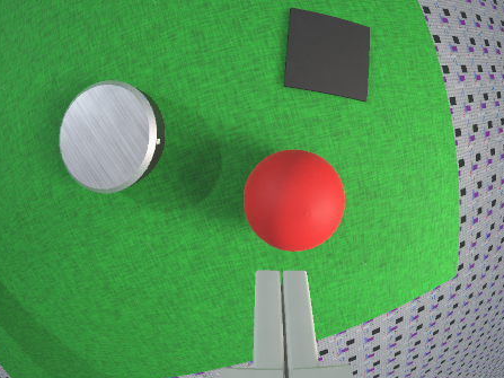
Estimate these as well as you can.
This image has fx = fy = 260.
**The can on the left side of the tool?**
Yes

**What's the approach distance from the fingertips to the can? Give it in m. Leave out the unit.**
0.083

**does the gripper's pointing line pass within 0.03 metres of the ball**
Yes

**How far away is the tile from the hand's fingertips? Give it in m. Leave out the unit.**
0.185

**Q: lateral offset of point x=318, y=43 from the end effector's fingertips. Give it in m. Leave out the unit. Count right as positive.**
0.038

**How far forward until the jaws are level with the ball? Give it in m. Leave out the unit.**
0.049

